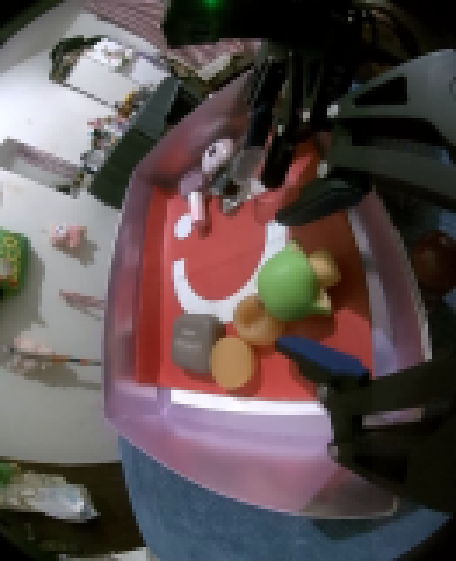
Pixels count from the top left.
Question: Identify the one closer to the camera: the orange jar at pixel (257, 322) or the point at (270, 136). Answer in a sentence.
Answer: Pretty sure it's the orange jar at pixel (257, 322).

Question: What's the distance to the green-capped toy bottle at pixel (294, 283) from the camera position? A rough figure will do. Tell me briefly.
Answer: 106 mm or so.

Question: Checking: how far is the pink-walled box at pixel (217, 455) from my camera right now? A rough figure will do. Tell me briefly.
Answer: 103 mm or so.

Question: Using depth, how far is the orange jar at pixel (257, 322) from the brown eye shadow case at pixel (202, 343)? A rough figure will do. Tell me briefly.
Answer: 51 mm or so.

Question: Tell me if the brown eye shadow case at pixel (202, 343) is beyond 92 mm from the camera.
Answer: yep

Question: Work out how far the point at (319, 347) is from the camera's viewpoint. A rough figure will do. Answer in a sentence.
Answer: It's about 94 mm away.

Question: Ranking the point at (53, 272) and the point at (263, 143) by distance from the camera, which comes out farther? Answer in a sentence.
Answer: The more distant is the point at (53, 272).

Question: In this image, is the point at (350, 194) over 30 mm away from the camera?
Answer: yep

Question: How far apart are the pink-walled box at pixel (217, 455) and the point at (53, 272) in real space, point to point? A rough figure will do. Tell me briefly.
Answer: Approximately 1377 mm.

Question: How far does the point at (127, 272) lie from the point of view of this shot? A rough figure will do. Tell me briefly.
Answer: Close to 221 mm.

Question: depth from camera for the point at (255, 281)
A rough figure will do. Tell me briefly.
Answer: 167 mm, roughly.

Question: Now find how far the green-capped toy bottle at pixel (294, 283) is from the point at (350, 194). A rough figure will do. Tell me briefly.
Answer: About 54 mm, straight-line.

